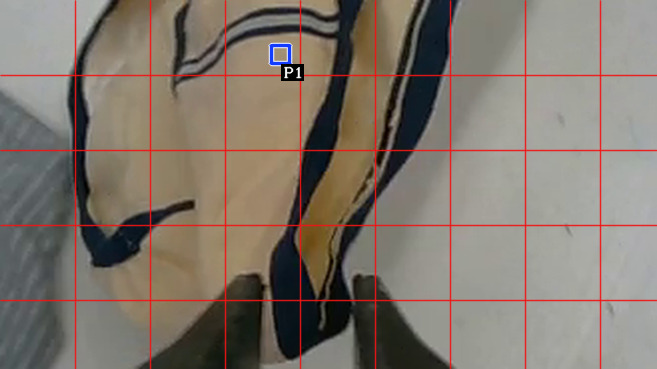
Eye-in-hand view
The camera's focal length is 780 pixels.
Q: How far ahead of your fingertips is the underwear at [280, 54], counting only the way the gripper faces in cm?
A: 6.1 cm ahead.
